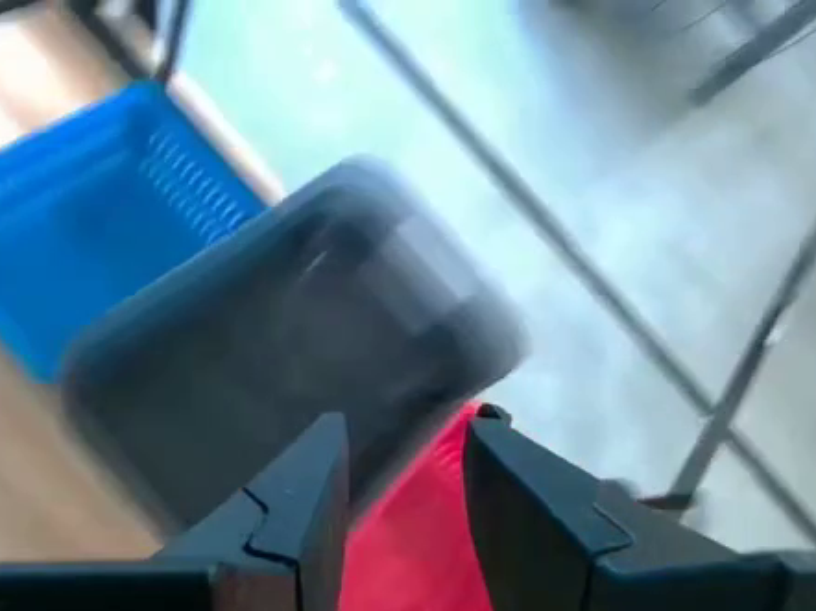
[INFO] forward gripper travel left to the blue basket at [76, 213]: 296 mm.
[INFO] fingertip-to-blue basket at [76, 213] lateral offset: 192 mm left.
